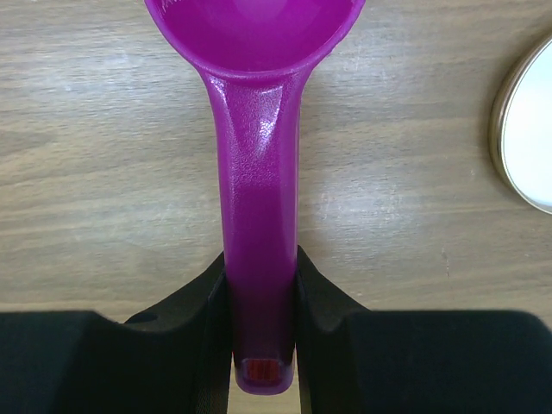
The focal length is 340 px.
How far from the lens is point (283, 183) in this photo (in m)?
0.093

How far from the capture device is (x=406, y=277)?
173 millimetres

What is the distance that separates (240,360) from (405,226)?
3.93 inches

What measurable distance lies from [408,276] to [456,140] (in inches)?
2.77

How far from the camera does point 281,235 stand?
0.098 metres

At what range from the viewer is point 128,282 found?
0.174 metres

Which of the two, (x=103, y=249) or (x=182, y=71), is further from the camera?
(x=103, y=249)

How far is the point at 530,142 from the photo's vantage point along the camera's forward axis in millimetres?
143

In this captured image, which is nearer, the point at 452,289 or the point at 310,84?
the point at 310,84

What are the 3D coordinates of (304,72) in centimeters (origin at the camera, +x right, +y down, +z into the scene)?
(0.6, -3.3, 8.3)

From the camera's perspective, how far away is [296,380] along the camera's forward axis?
7.77 inches

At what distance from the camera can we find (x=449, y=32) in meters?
0.135

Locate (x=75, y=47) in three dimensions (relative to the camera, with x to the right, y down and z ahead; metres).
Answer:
(-0.083, -0.066, 0.137)

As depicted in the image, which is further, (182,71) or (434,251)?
(434,251)

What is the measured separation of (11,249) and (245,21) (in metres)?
0.162

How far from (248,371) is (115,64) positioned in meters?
0.130

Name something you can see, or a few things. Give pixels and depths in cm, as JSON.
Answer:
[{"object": "magenta scoop", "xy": [256, 172], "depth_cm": 9.2}]

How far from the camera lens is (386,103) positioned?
145mm
